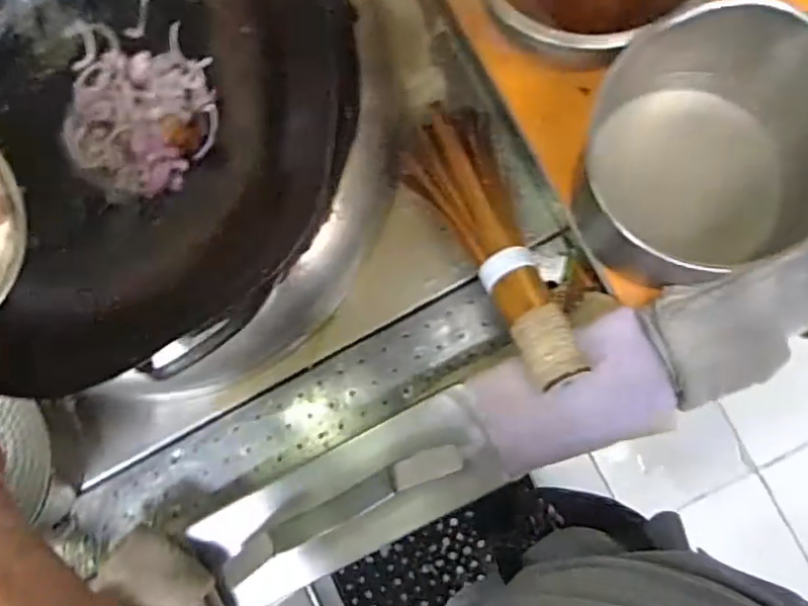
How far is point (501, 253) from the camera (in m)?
0.519
